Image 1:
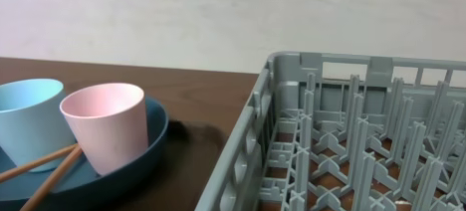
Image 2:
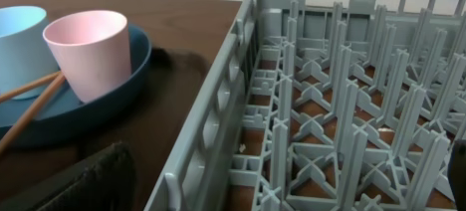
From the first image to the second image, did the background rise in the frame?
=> yes
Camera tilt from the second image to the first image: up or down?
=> up
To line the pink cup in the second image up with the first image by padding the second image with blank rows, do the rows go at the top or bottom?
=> top
